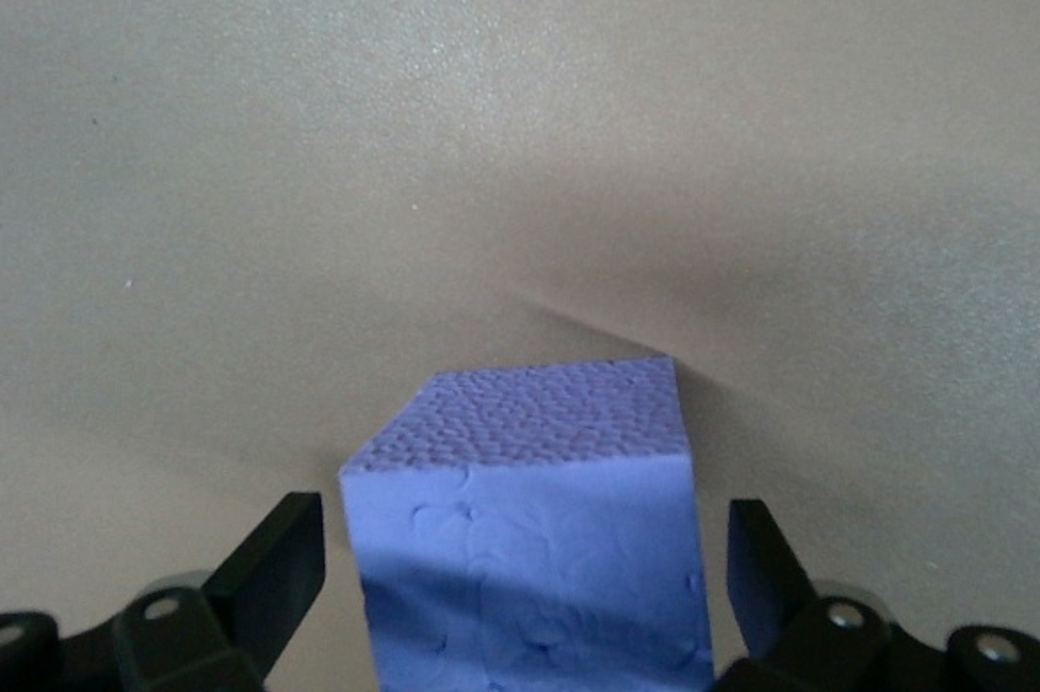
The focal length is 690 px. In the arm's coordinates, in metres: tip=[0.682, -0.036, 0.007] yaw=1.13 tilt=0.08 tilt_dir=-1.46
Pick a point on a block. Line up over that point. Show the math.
Block: pixel (531, 533)
Going straight down, the gripper lands at: (526, 533)
Offset right in the image: about 0.008 m
Offset up in the image: about 0.026 m
Image right, in the arm's axes = (cos(yaw), sin(yaw)) = (cos(1.13), sin(1.13)) = (0.427, 0.904)
Image up, in the arm's axes = (-sin(yaw), cos(yaw)) = (-0.904, 0.427)
Move = offset right * image right + offset up * image up = 0.008 * (0.427, 0.904) + 0.026 * (-0.904, 0.427) = (-0.020, 0.018) m
Target = tip + move = (0.682, -0.036) + (-0.020, 0.018) = (0.662, -0.018) m
Length of the move = sqrt((-0.020)^2 + 0.018^2) = 0.027 m
Lined up to begin with (within 0.02 m)? 0.027 >= 0.02, so no
